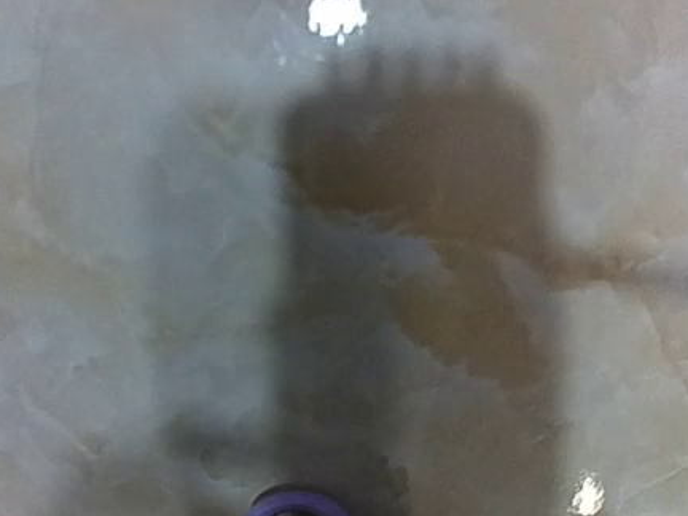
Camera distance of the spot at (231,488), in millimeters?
about 89mm
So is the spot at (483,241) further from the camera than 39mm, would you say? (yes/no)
yes
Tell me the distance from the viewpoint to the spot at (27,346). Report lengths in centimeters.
about 8.4cm
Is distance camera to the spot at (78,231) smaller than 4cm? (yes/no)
no
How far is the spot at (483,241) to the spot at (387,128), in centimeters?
about 2.1cm
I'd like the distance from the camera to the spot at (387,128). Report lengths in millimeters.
about 72mm
